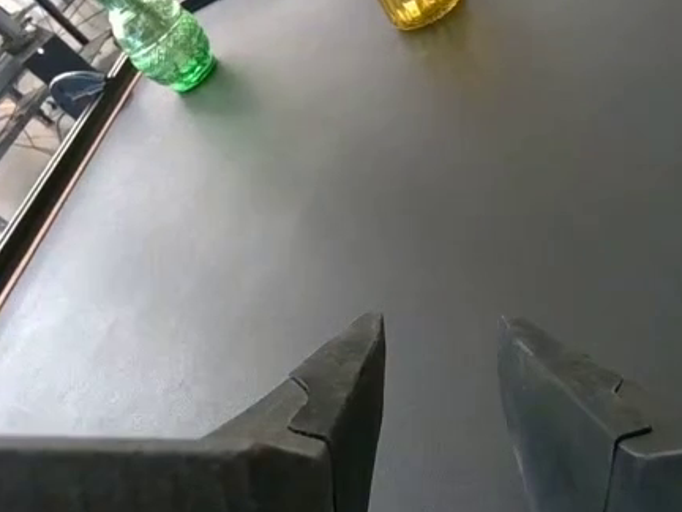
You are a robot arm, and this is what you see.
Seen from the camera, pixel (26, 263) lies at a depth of 51.7 cm.
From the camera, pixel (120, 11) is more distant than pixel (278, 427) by 43.6 cm.
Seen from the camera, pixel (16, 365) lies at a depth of 41.0 cm.
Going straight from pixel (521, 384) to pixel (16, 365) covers 42.7 cm.
